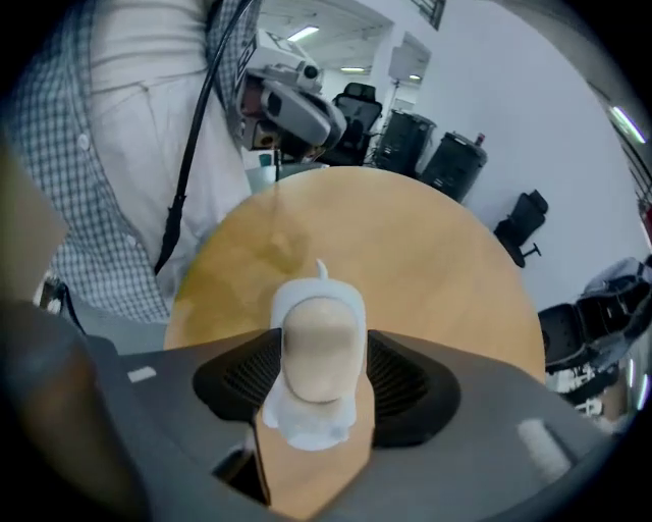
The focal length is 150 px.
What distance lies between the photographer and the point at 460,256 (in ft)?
0.976

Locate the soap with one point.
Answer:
(321, 348)

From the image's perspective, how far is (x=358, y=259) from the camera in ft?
0.790

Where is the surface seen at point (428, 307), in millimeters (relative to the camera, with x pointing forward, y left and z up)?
(209, -163, -79)

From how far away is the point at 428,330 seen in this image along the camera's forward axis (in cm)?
18.7

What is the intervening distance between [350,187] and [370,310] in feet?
1.059

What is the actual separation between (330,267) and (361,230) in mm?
108

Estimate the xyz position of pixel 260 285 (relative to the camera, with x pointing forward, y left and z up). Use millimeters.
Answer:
(190, 85, -38)

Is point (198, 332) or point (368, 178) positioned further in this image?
point (368, 178)

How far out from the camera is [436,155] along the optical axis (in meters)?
1.363

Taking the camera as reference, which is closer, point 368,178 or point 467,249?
point 467,249

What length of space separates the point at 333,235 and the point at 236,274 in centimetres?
16.7

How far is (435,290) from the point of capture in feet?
0.754

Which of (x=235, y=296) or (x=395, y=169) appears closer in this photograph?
(x=235, y=296)

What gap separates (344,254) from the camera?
24.3 centimetres

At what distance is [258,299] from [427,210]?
47.6 centimetres

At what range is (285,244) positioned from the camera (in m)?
0.241

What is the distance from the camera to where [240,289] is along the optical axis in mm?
184
